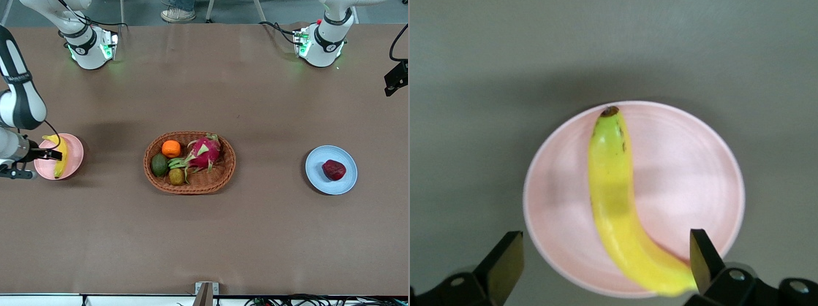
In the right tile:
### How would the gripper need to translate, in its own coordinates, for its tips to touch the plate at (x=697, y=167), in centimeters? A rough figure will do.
Right 8 centimetres, up 2 centimetres and forward 10 centimetres

